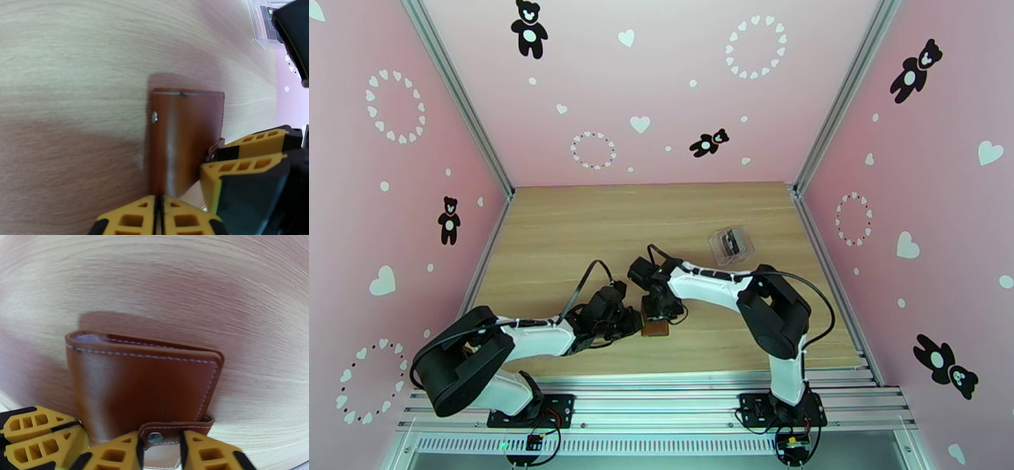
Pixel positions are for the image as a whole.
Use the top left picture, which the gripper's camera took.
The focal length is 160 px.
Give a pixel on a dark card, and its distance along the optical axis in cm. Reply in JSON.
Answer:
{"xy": [267, 12], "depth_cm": 20.9}

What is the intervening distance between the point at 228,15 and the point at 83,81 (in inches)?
7.25

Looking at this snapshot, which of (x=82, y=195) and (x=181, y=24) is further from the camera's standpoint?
(x=181, y=24)

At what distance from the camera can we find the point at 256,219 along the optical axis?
60 mm

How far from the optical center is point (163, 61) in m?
0.092

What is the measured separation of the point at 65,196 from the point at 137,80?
0.228ft

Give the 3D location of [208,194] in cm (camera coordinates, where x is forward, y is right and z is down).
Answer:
(8.9, 3.2, 4.5)

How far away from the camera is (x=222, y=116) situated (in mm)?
126

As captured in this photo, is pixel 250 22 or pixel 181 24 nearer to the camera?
pixel 181 24

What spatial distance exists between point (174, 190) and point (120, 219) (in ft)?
0.142

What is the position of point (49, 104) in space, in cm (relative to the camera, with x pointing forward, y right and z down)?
(5.5, -4.4, -0.7)

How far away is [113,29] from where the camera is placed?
69 millimetres

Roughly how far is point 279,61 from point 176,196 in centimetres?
69.0

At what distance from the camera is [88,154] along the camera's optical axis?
0.070 metres

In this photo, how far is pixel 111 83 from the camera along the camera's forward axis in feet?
0.241

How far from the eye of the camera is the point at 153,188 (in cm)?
9.2

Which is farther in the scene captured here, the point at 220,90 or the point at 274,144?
the point at 220,90

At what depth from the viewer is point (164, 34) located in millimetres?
91
